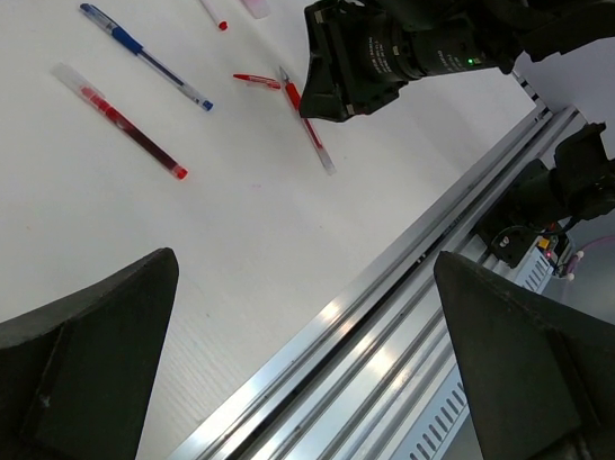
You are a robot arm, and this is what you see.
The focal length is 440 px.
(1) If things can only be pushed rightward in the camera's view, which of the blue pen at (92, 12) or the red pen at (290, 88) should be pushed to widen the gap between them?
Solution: the red pen
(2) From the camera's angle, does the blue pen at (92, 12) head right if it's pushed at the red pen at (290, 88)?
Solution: yes
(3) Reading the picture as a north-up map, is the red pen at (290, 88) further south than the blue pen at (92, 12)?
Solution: yes
